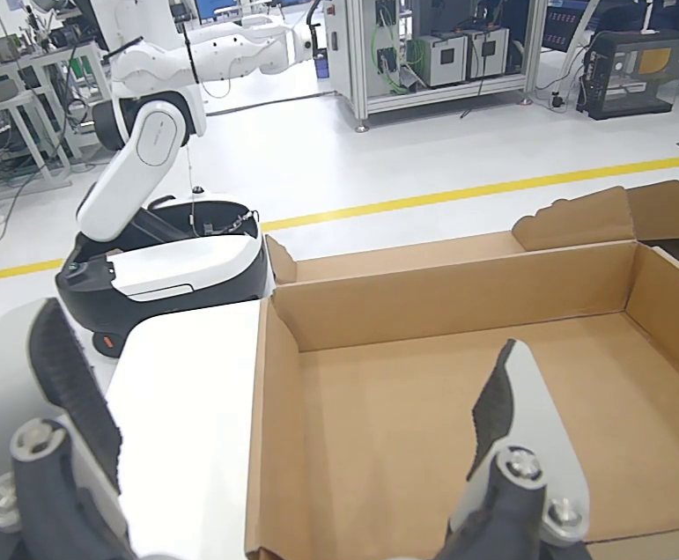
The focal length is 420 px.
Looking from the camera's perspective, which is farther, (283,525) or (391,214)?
(391,214)

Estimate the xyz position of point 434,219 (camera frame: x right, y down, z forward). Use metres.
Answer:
(0.423, -0.268, 2.000)

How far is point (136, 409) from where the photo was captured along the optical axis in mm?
350

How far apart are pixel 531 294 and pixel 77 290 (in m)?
1.28

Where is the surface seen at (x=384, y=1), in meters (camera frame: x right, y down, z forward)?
(0.270, -1.708, 2.744)

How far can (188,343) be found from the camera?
1.366ft

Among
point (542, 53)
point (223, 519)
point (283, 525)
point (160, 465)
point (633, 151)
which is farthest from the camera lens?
point (542, 53)

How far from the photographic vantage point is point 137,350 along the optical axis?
16.29 inches

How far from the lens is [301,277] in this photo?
0.59 metres

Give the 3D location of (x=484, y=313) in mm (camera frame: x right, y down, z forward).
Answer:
(126, 29, 385)

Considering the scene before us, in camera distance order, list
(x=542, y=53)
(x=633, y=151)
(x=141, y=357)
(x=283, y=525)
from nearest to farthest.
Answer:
(x=283, y=525) → (x=141, y=357) → (x=633, y=151) → (x=542, y=53)

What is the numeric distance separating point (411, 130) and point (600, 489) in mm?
2869

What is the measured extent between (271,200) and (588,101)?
2053mm

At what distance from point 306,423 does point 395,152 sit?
250.5 centimetres

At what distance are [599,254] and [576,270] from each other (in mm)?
21

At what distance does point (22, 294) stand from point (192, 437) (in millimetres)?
2102

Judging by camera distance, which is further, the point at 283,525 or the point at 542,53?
the point at 542,53

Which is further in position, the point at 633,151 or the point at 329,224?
the point at 633,151

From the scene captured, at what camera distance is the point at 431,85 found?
302.2 centimetres

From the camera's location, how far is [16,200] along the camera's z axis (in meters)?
2.79

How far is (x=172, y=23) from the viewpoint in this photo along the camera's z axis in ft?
3.35

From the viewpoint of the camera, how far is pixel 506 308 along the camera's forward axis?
0.39 meters

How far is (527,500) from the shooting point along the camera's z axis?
0.08m
